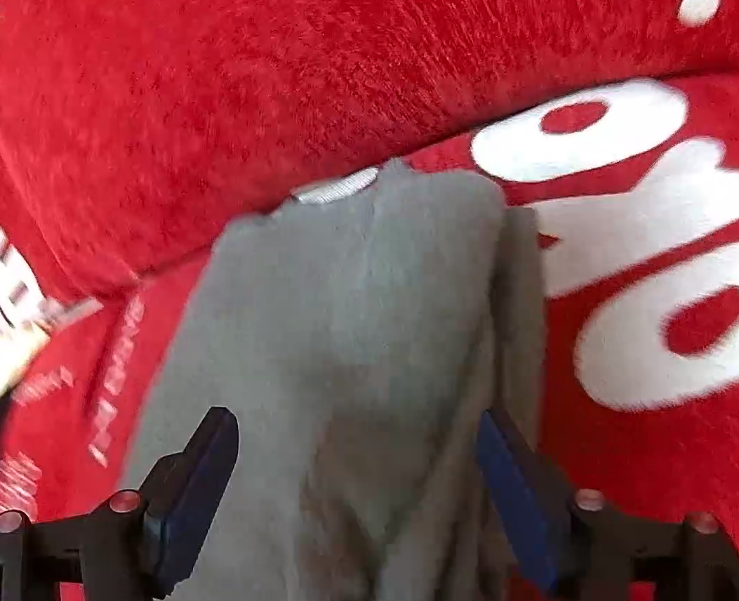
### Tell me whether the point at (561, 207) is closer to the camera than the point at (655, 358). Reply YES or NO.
NO

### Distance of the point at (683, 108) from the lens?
Roughly 18.2 centimetres from the viewpoint.

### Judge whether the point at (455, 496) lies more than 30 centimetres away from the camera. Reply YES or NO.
NO

